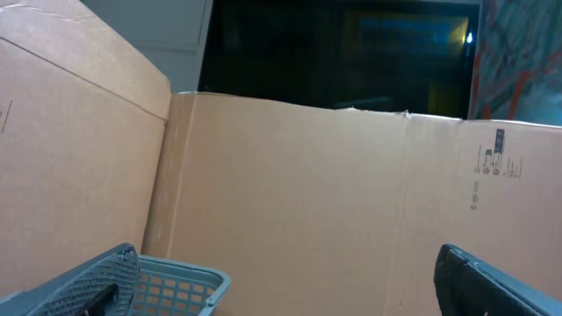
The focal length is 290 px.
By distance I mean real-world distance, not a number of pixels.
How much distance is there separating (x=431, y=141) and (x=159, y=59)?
8.788 ft

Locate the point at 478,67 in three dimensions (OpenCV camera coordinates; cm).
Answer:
(156.1, -73.1, 225.1)

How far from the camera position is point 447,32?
2.406 meters

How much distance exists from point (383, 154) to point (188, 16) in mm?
2645

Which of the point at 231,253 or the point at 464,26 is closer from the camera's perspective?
the point at 231,253

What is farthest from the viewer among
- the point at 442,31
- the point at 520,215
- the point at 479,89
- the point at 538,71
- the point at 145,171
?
the point at 442,31

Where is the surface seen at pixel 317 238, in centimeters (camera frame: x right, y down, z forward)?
(10.2, 23.0, 82.6)

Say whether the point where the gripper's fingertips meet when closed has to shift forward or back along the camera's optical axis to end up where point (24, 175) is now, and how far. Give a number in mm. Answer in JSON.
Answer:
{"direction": "forward", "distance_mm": 417}

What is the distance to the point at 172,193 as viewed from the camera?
0.943 meters

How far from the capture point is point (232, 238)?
34.69 inches

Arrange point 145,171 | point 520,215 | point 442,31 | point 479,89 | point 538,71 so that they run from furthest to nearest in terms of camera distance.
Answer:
point 442,31 > point 479,89 > point 538,71 > point 145,171 > point 520,215

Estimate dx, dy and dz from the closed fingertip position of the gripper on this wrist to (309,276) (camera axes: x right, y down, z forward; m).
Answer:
(0.080, 0.308, 0.727)

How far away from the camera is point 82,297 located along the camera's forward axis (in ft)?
0.200

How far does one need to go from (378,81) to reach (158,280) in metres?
2.329

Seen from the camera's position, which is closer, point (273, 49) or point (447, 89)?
point (447, 89)

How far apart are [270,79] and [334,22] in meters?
0.767

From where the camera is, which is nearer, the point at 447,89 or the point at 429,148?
the point at 429,148

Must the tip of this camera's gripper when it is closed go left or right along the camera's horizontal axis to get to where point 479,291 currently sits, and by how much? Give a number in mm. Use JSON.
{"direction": "right", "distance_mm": 50}

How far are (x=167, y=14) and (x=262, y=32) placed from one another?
97.3 cm

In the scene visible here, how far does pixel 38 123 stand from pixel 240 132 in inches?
19.58

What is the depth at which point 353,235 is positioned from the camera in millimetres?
805

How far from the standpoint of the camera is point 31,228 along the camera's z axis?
1.791 feet

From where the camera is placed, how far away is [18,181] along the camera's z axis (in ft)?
1.653

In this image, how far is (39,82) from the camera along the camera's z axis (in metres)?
0.508

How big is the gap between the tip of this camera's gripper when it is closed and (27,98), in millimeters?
614

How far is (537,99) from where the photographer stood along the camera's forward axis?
1.531 metres

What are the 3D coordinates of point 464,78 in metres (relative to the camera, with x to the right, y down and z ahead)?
(1.516, -0.670, 2.359)
